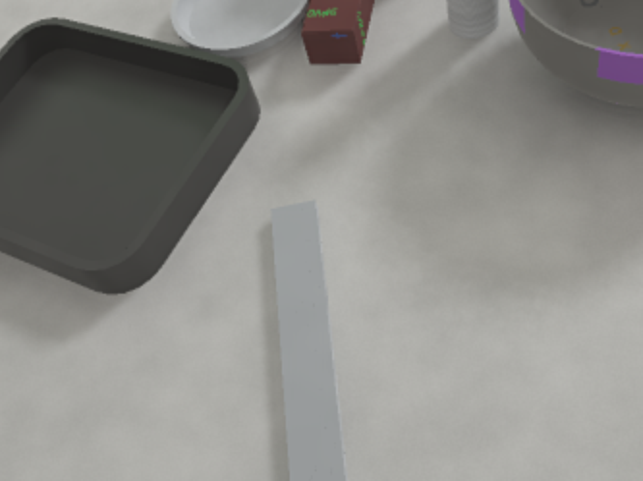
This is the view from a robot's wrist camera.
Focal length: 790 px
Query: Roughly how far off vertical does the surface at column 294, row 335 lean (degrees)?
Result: 90
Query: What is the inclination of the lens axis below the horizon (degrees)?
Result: 54
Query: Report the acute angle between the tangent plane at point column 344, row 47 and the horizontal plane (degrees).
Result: 90
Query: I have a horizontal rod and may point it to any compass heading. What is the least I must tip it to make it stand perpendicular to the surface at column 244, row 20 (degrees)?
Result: 90
